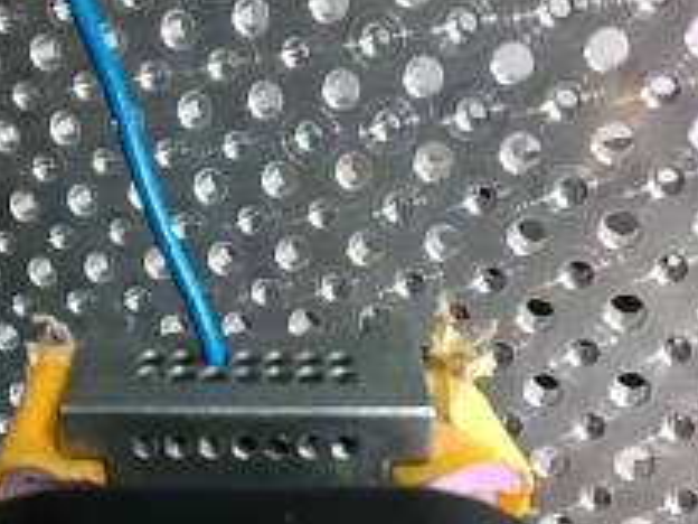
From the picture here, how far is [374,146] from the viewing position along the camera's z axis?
25.1cm

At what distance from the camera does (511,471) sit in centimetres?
12.0

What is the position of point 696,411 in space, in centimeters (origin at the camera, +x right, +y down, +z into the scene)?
(8.3, 3.6, 25.0)

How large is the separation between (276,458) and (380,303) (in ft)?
0.487

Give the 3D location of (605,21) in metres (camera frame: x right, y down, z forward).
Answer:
(0.055, -0.051, 0.228)

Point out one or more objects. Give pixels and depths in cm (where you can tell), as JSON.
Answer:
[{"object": "thin blue cable", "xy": [129, 129]}, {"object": "grey metal connector block", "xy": [250, 428], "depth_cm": 11.5}]

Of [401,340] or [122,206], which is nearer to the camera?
[401,340]

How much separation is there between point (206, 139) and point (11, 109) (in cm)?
5.9

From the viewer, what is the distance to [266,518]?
0.274ft

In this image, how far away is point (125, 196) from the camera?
27.5 cm

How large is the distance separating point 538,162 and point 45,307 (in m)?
0.150

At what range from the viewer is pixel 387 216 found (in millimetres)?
256

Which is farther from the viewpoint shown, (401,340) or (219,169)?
(219,169)

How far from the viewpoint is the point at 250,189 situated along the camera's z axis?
26.4cm

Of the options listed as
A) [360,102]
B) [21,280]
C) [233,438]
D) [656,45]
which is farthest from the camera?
[21,280]

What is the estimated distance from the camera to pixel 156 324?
286mm

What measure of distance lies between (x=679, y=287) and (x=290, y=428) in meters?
0.151

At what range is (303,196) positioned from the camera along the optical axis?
0.854 ft
